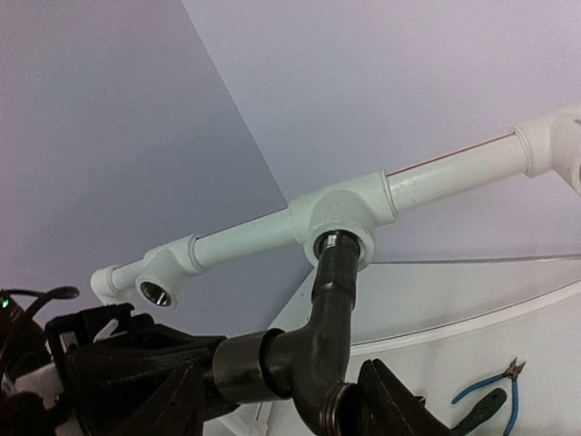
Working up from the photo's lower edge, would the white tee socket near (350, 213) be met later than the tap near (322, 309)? yes
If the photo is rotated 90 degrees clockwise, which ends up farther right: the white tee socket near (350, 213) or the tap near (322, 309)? the white tee socket
